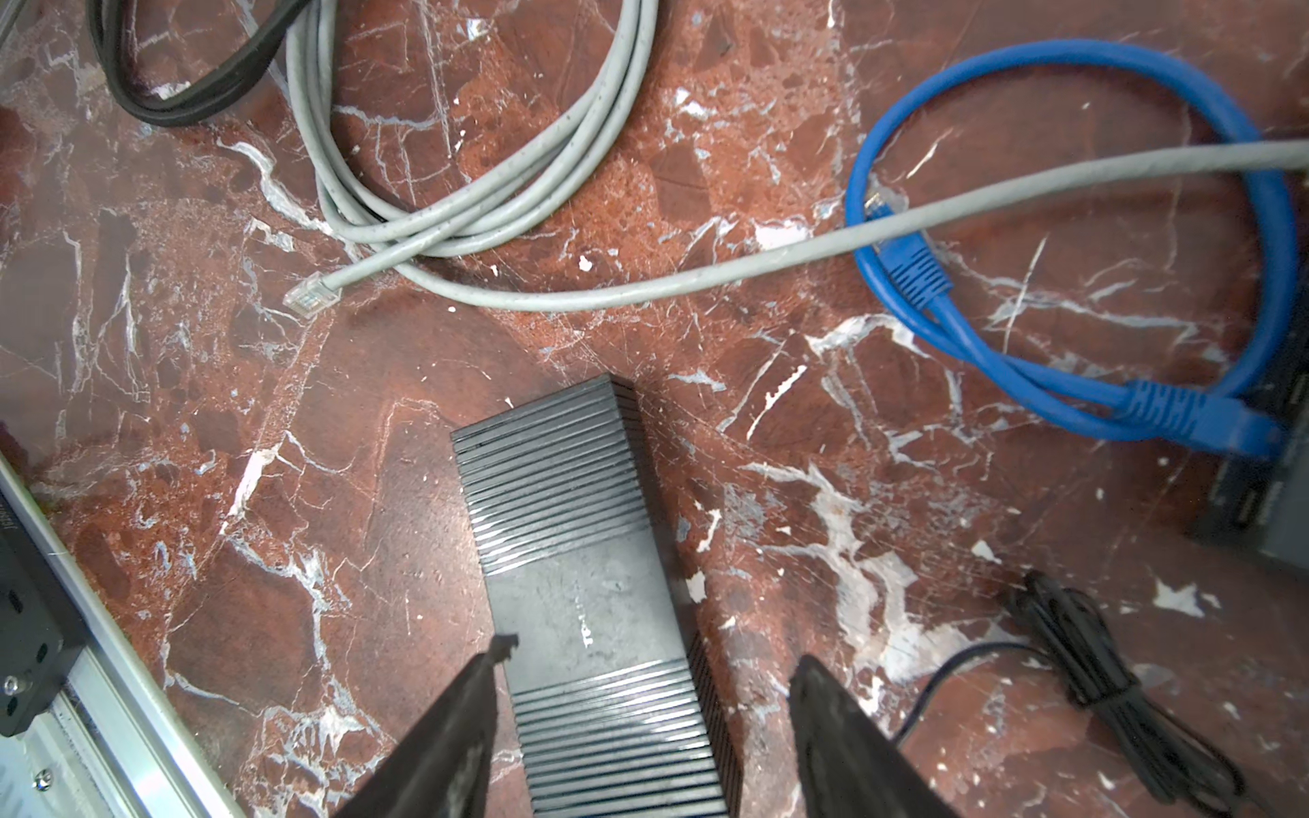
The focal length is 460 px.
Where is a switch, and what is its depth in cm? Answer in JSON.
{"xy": [566, 495], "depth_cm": 15.8}
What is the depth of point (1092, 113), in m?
0.149
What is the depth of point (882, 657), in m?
0.154
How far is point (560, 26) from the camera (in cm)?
20.2
